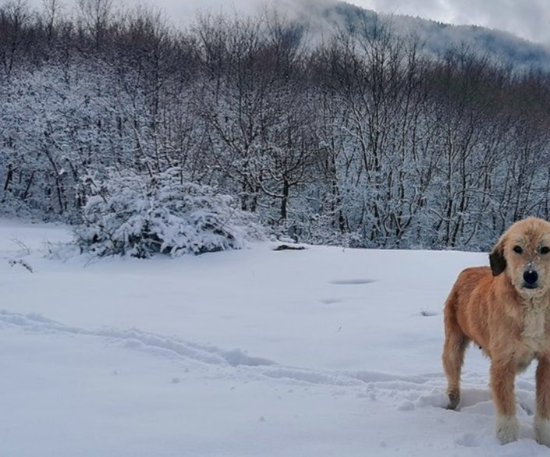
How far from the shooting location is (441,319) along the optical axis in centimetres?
512

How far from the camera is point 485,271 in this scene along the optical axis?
3490 millimetres

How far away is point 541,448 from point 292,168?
64.6ft

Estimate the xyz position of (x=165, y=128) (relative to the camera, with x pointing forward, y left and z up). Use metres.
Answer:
(18.25, 3.77, 3.46)

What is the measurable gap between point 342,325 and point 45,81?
23994 mm

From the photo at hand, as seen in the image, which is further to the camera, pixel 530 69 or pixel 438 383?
pixel 530 69

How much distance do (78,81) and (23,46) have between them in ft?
13.8

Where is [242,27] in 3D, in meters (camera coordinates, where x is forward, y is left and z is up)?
(24.12, 1.50, 9.18)

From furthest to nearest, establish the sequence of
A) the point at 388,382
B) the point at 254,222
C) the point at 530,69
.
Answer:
1. the point at 530,69
2. the point at 254,222
3. the point at 388,382

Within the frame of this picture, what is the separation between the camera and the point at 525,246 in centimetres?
276

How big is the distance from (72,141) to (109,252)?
52.8ft

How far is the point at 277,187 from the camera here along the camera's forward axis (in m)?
22.7

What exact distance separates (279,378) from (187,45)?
77.0 ft

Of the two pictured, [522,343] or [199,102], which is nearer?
[522,343]

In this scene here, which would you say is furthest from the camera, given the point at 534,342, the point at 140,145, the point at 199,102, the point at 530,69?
the point at 530,69

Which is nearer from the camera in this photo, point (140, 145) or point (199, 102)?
point (140, 145)

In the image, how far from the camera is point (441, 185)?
2555 centimetres

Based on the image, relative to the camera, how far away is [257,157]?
2180cm

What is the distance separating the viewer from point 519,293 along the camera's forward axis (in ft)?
9.05

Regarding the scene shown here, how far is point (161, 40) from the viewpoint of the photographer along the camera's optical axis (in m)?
24.4

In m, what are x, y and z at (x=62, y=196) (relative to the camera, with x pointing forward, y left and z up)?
(25.42, 10.25, 1.52)

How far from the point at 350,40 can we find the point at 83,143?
13.3 metres

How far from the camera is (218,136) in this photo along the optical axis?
2214cm
